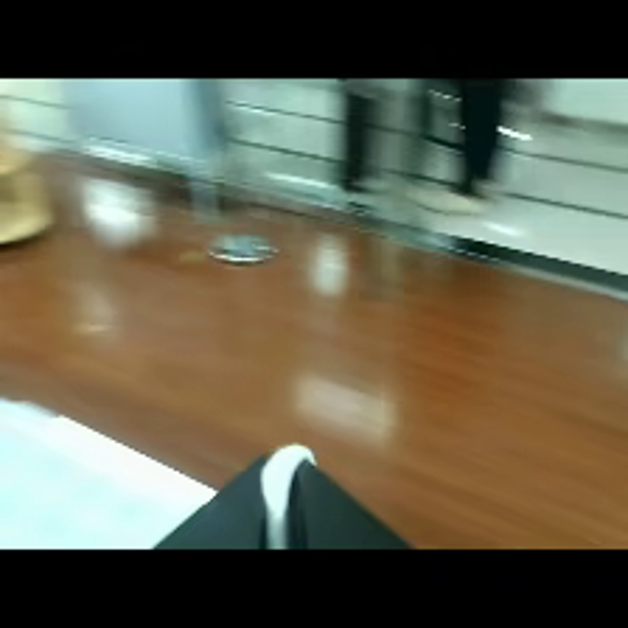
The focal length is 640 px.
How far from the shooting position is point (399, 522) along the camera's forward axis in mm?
816

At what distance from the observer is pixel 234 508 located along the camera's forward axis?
0.495ft

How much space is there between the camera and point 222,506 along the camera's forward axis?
0.502ft

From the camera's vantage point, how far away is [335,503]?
15.7 centimetres
